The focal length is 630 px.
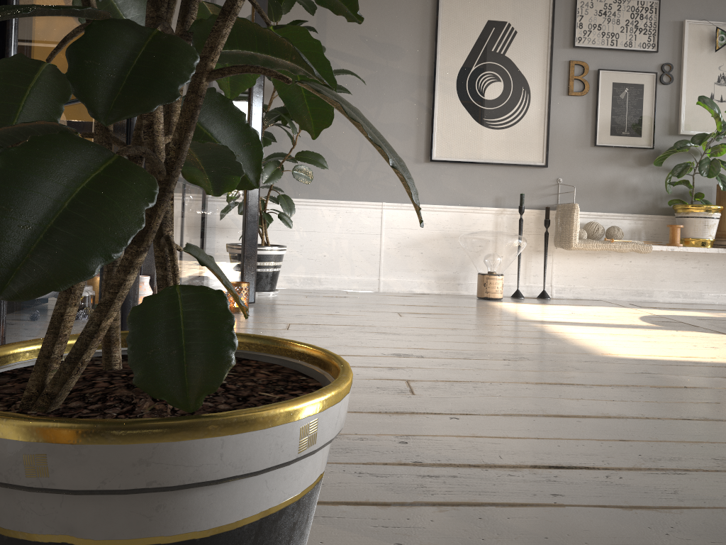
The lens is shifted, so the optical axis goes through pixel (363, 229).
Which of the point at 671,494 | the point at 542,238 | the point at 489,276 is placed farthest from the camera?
the point at 542,238

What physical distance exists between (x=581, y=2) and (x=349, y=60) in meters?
1.64

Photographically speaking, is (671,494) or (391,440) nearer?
(671,494)

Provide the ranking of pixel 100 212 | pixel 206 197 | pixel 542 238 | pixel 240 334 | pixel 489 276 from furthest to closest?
pixel 542 238, pixel 489 276, pixel 206 197, pixel 240 334, pixel 100 212

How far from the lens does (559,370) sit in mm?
1997

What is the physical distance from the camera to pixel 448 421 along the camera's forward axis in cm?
141

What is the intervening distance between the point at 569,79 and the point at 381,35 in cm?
132

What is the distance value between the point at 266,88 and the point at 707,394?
3.22 metres

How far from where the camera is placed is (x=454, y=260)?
4.26 metres

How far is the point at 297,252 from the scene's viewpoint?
4189mm

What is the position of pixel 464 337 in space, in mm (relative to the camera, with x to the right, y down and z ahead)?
(411, 435, 2532)

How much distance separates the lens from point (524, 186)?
4285mm

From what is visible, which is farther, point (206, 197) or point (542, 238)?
point (542, 238)

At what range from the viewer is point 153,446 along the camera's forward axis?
41 centimetres

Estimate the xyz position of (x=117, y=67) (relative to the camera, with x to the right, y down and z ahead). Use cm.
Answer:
(-17, -11, 44)

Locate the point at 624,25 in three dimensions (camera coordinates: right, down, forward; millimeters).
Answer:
(1797, -1396, 4302)

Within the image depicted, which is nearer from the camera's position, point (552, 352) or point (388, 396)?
point (388, 396)

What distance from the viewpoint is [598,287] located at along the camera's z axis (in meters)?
4.32

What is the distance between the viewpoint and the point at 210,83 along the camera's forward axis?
2.99m

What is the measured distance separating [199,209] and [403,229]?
1.64m

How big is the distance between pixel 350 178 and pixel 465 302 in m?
1.14

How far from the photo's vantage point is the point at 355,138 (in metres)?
4.21

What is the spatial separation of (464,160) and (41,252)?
4.01 m
